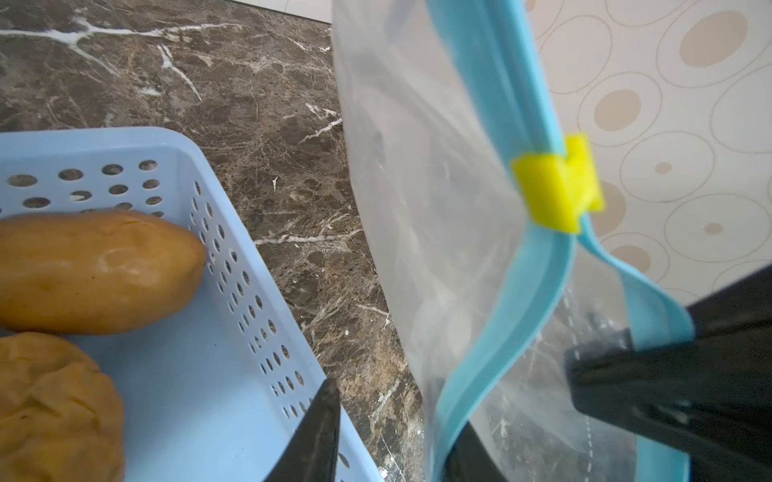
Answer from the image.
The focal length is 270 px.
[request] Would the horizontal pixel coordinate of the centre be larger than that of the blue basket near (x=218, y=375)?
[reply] yes
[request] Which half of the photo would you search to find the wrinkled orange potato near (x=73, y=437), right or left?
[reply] left
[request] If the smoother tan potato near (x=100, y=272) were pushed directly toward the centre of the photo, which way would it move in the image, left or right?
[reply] right
